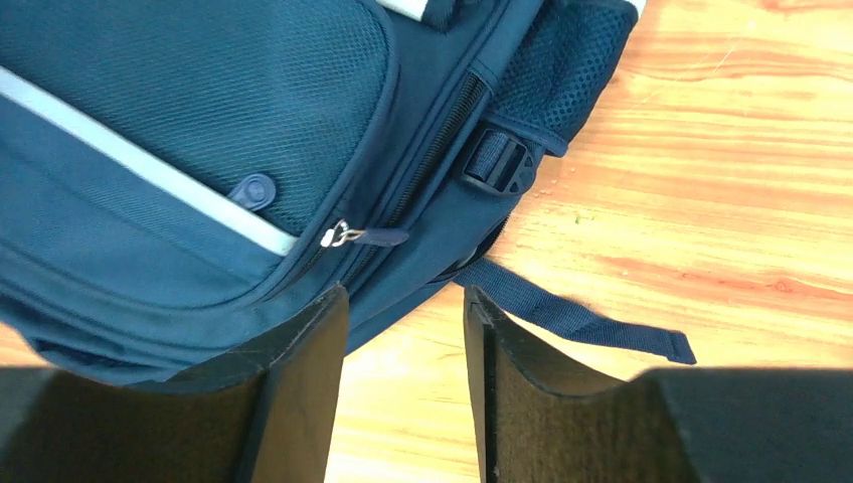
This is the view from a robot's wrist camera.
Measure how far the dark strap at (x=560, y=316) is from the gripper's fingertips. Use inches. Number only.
6.0
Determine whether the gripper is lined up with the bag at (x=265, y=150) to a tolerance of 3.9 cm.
no
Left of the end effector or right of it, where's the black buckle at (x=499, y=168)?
right
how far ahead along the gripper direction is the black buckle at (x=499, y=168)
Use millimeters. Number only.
79
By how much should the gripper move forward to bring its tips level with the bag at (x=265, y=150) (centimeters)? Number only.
5.4
